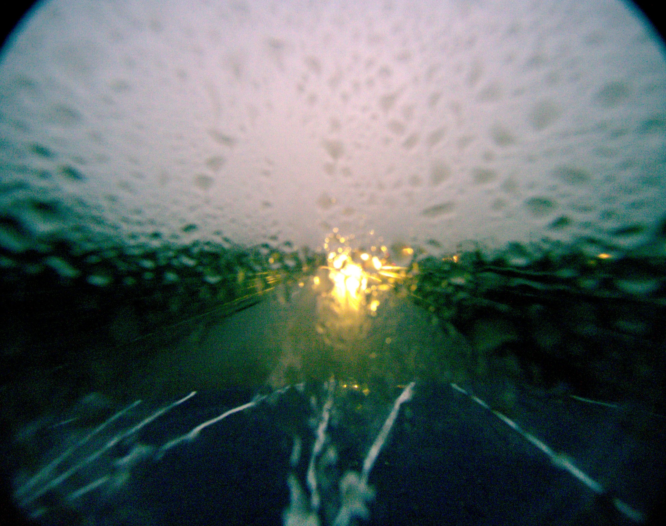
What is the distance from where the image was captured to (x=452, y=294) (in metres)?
7.82

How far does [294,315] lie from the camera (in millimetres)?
7723

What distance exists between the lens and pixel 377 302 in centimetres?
978

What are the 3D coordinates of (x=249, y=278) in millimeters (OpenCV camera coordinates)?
(-5416, 791, 14939)

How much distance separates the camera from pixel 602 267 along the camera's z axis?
44.1 ft

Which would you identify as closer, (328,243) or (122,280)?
(328,243)

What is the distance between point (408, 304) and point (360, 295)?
11.5 feet

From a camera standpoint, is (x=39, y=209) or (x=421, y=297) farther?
(x=39, y=209)

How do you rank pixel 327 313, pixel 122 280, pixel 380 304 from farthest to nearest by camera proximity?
1. pixel 122 280
2. pixel 380 304
3. pixel 327 313

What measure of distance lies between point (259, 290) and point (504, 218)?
15.4 m

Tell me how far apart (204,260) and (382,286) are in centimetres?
2530

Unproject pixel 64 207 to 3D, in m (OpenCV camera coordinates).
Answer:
(-32.42, -6.94, 28.09)

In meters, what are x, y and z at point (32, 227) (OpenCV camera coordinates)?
(-32.02, -4.06, 24.81)

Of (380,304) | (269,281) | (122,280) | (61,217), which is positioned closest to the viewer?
(380,304)

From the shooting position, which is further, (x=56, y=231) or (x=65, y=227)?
(x=56, y=231)

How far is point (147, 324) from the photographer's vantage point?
7005 millimetres

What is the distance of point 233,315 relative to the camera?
8.42m

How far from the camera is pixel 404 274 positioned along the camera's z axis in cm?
1632

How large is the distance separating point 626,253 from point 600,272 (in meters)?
91.0

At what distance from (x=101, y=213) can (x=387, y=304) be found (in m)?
38.6

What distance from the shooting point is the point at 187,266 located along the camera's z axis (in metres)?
25.4

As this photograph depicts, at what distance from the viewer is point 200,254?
2900 cm

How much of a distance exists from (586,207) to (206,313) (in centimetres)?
978
